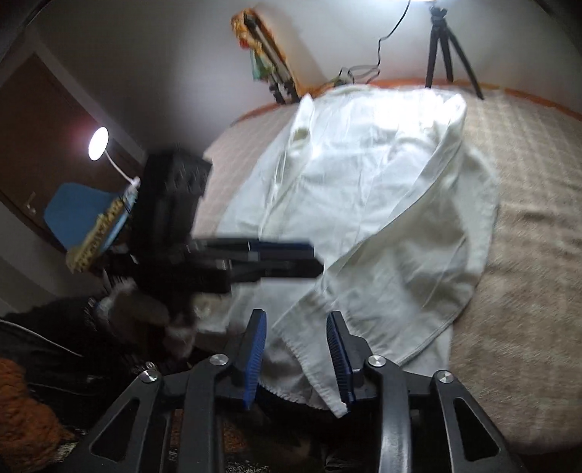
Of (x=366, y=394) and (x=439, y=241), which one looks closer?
(x=366, y=394)

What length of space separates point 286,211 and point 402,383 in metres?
0.263

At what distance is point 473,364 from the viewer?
0.119 m

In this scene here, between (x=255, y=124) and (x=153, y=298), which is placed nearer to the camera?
(x=153, y=298)

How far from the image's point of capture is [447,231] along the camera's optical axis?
0.183 meters

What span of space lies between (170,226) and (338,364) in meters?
0.142

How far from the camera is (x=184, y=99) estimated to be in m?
0.877

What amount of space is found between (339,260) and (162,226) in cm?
16.1

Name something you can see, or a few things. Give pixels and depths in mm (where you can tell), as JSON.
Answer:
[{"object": "black tripod", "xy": [442, 46]}, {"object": "round lamp", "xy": [98, 143]}, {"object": "shirt", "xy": [366, 188], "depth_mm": 261}]

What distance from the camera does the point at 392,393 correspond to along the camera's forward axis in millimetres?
55

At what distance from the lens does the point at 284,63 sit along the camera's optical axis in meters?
0.519

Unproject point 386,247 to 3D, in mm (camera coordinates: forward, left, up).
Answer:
(208, -90, -9)

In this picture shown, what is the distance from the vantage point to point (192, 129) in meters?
1.088

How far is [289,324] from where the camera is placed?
212 mm

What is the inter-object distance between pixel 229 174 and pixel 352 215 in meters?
0.334

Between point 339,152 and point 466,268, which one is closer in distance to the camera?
point 466,268

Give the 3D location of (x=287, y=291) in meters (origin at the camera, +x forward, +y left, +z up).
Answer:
(0.238, 0.004, -0.057)

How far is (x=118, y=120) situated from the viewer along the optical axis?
1219 mm
